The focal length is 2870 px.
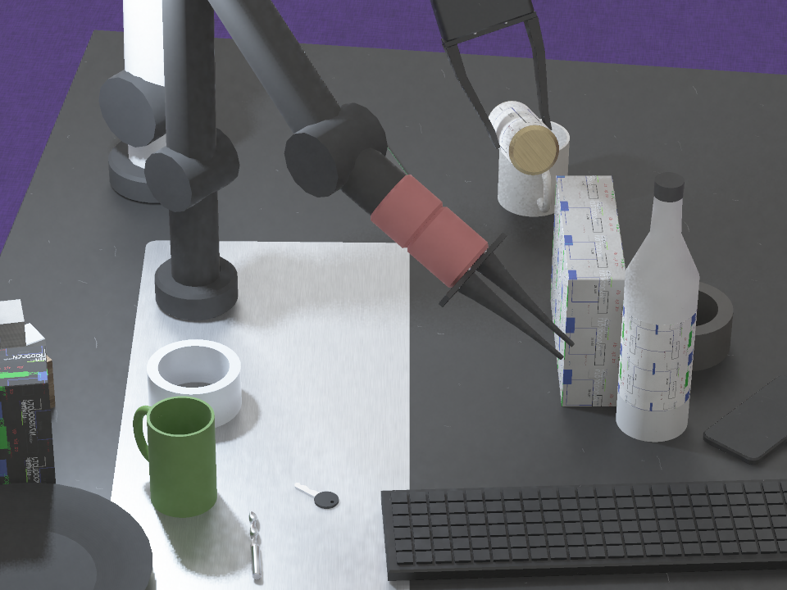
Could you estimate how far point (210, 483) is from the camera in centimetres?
289.7

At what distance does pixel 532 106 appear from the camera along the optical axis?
3.584 m

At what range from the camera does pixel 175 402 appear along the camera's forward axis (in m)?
2.899

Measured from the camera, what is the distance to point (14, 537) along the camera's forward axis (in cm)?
286.8

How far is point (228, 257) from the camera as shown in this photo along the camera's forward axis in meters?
3.295

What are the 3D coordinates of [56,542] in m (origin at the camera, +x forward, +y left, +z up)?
(2.862, 0.337, -0.247)

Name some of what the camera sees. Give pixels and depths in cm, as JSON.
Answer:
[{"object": "mug", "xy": [179, 455], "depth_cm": 285.7}]

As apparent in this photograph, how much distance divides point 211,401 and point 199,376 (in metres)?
0.090

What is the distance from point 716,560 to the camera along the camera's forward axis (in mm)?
2831

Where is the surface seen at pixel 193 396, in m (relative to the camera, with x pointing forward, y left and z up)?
(2.996, 0.209, -0.106)

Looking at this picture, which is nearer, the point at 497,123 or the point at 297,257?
the point at 497,123

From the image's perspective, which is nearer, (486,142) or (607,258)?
(607,258)

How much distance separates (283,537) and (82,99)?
90.6 cm

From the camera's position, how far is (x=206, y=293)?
3172mm

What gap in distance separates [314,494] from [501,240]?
1.059 feet

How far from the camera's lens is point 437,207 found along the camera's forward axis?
2.852m

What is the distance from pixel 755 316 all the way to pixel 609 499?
399mm

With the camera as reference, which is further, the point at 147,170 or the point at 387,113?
the point at 387,113
